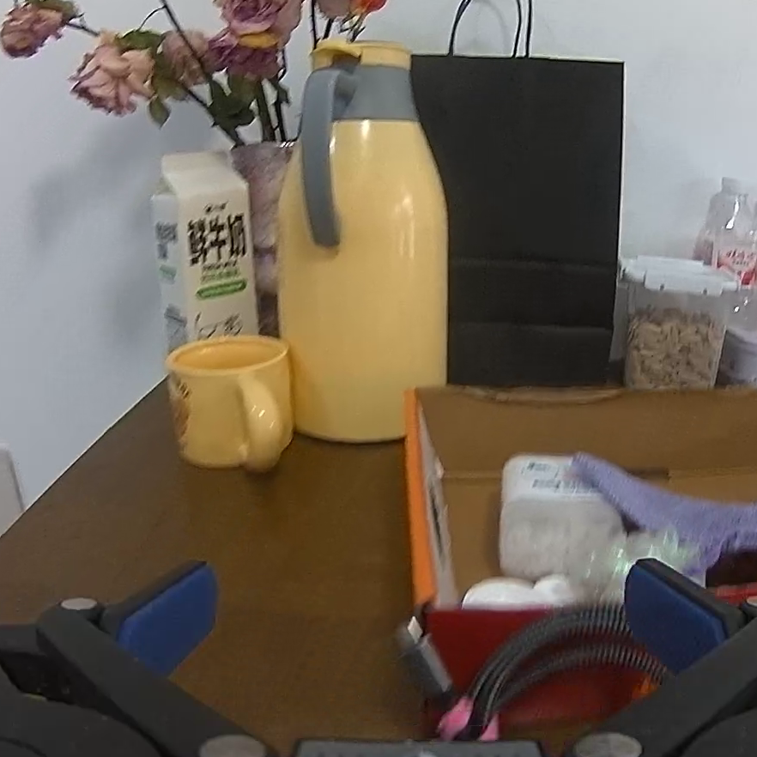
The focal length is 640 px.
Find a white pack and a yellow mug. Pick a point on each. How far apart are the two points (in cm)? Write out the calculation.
White pack: at (548, 512), depth ≈ 33.5 cm
Yellow mug: at (228, 398), depth ≈ 44.4 cm
Difference in the image plane ≈ 21.4 cm
Depth difference = 44.4 - 33.5 = 10.9 cm
Total distance = √(difference in the image plane² + depth difference²) = √(21.4² + 10.9²) = 24.0 cm
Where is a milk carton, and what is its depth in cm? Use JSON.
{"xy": [207, 255], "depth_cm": 54.3}
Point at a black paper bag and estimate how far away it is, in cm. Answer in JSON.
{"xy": [529, 221], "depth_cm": 59.0}
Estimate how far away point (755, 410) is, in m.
0.440
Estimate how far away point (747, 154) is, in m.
0.649
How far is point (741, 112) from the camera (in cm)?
63.2
